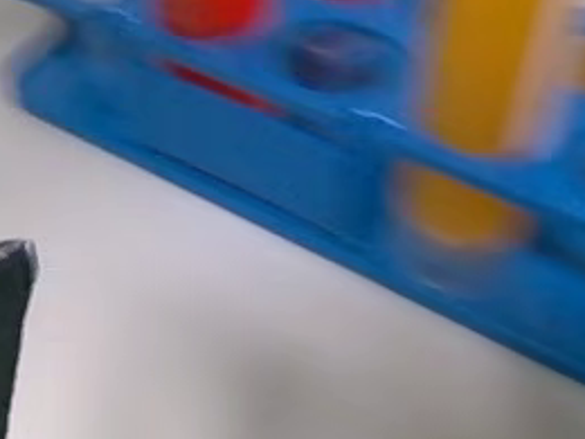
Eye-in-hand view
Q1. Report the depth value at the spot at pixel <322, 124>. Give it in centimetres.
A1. Depth: 20.0cm.

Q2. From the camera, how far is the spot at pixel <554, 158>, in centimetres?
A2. Somewhere near 18.7cm.

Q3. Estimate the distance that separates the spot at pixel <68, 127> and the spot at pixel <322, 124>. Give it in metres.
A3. Straight line: 0.081m.

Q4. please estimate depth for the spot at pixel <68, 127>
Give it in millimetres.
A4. 243mm from the camera.

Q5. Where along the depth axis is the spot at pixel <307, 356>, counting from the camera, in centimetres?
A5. The depth is 19.4cm.

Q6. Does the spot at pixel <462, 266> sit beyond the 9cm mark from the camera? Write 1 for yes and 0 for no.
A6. 1

